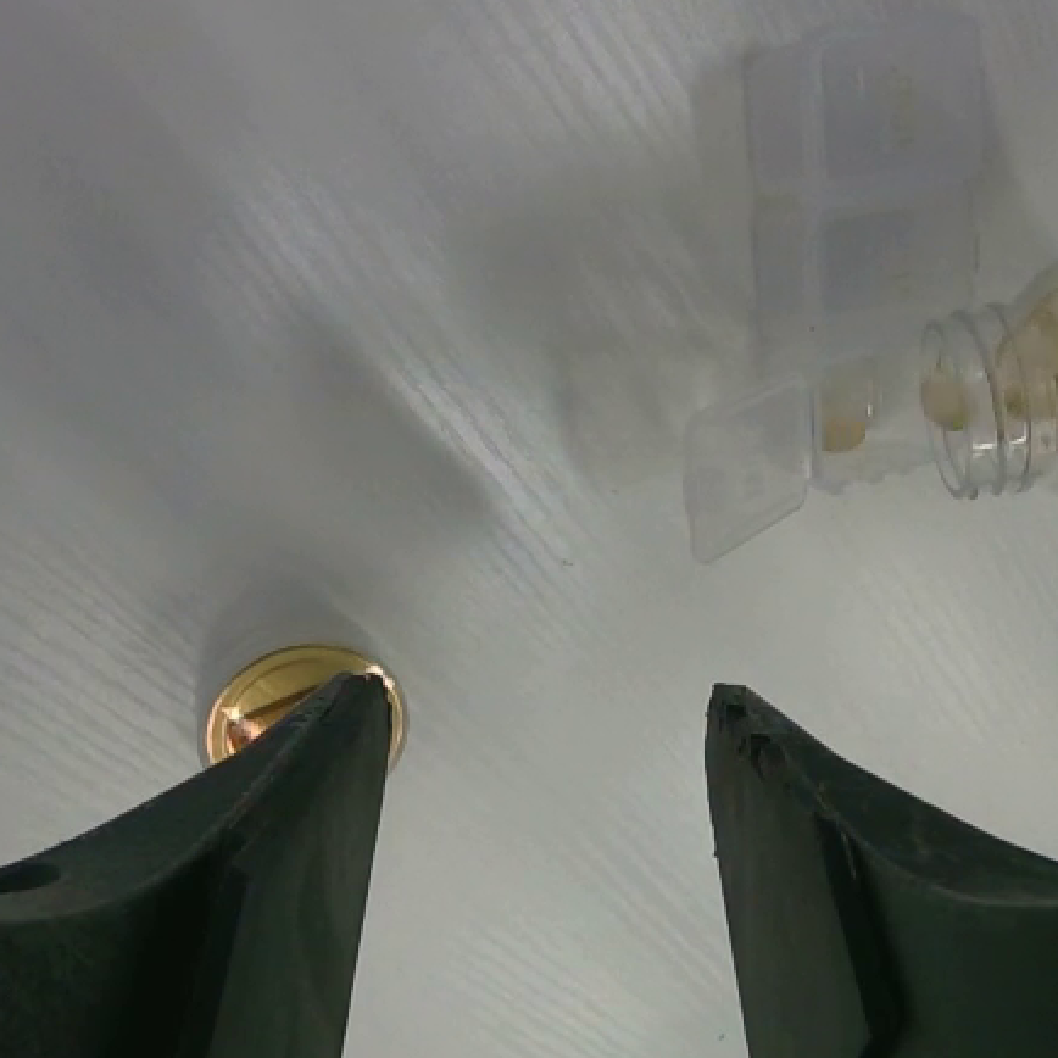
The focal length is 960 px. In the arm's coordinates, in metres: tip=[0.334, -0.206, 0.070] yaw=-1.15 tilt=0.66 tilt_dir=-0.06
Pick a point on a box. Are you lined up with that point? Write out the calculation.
Box: at (856, 164)
Spot straight below the gripper: (455, 597)
Gap right in the image ≈ 0.088 m
Gap up in the image ≈ 0.087 m
Image right, in the arm's axes = (cos(yaw), sin(yaw)) = (cos(-1.15), sin(-1.15)) = (0.408, -0.913)
Image up, in the arm's axes = (-sin(yaw), cos(yaw)) = (0.913, 0.408)
Move = gap right · image right + gap up · image up = 0.088 · (0.408, -0.913) + 0.087 · (0.913, 0.408) = (0.115, -0.045) m
New position = tip + move = (0.334, -0.206) + (0.115, -0.045) = (0.449, -0.251) m
Length of the move = √(0.115² + (-0.045)²) = 0.123 m
Lined up (within 0.02 m)? 0.123 ≥ 0.02, so no
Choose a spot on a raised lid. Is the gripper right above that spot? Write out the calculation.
Raised lid: at (747, 469)
Spot straight below the gripper: (455, 597)
Gap right in the image ≈ 0.067 m
Gap up in the image ≈ 0.024 m
Image right, in the arm's axes = (cos(yaw), sin(yaw)) = (cos(-1.15), sin(-1.15)) = (0.408, -0.913)
Image up, in the arm's axes = (-sin(yaw), cos(yaw)) = (0.913, 0.408)
Move = gap right · image right + gap up · image up = 0.067 · (0.408, -0.913) + 0.024 · (0.913, 0.408) = (0.049, -0.051) m
New position = tip + move = (0.334, -0.206) + (0.049, -0.051) = (0.383, -0.257) m
Length of the move = √(0.049² + (-0.051)²) = 0.071 m
Lined up (within 0.02 m)? 0.071 ≥ 0.02, so no
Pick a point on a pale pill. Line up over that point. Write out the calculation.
Pale pill: at (844, 427)
Spot straight below the gripper: (455, 597)
Gap right in the image ≈ 0.085 m
Gap up in the image ≈ 0.033 m
Image right, in the arm's axes = (cos(yaw), sin(yaw)) = (cos(-1.15), sin(-1.15)) = (0.408, -0.913)
Image up, in the arm's axes = (-sin(yaw), cos(yaw)) = (0.913, 0.408)
Move = gap right · image right + gap up · image up = 0.085 · (0.408, -0.913) + 0.033 · (0.913, 0.408) = (0.065, -0.064) m
New position = tip + move = (0.334, -0.206) + (0.065, -0.064) = (0.399, -0.270) m
Length of the move = √(0.065² + (-0.064)²) = 0.091 m
Already lined up (within 0.02 m)? 0.091 ≥ 0.02, so no
